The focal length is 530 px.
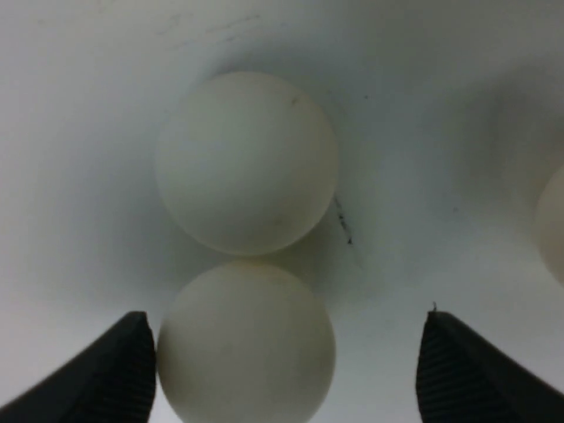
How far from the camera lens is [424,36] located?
0.444 ft

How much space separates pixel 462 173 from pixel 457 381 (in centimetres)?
6.0

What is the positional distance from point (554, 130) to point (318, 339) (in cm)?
8.3

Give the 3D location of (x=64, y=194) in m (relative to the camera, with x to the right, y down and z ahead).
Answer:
(-0.055, -0.004, 0.135)

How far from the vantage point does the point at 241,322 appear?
4.28 inches

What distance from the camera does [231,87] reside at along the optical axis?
4.44 inches

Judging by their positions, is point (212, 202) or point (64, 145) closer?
point (212, 202)

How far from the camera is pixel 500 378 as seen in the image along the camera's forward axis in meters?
0.086

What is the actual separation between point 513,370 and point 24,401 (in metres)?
0.078

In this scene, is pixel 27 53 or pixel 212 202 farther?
pixel 27 53

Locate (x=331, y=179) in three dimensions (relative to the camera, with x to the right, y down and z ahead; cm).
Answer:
(1.1, -0.7, 11.6)

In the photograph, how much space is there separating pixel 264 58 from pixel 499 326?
93mm

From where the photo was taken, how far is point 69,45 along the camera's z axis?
0.435 ft

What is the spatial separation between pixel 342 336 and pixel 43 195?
0.085m

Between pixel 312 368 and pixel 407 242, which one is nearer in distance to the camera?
pixel 312 368

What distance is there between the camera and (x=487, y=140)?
0.452ft

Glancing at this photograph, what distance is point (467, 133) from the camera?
0.451 ft

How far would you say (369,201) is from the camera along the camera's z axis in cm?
13.8

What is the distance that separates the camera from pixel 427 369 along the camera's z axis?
111 mm

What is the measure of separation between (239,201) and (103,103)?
5.0 cm

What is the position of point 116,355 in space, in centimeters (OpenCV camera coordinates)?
(-2.9, 2.5, 9.3)
